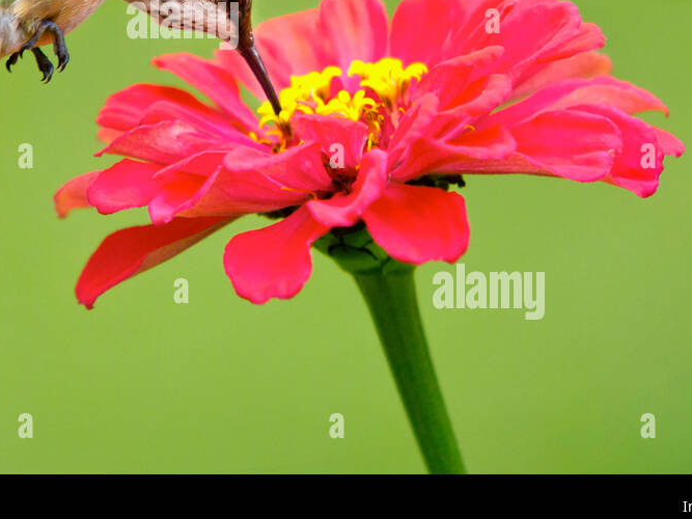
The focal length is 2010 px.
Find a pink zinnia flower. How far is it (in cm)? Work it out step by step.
Position in the image: (363, 128)
Edge pixels: (56, 203), (644, 90)
Apparent span = √((644 − 56)² + (203 − 90)²) = 599 px
Actual span ≈ 7.7 cm
Depth = focal length × actual span ÷ apparent span = 2010 × 7.7 ÷ 599 = 25.8 cm
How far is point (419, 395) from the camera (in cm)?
25.1
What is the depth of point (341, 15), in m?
0.297
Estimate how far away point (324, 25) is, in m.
0.298
